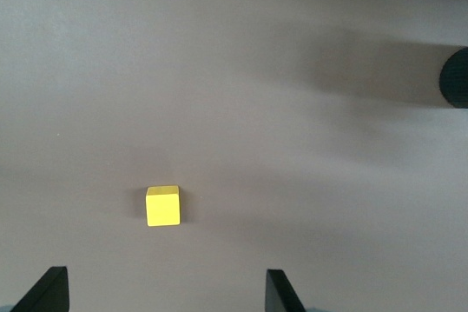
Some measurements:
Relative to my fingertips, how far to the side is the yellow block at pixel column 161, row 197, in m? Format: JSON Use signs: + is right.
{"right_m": -0.032}

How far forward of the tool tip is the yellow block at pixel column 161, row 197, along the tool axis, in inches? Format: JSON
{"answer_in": 13.3}

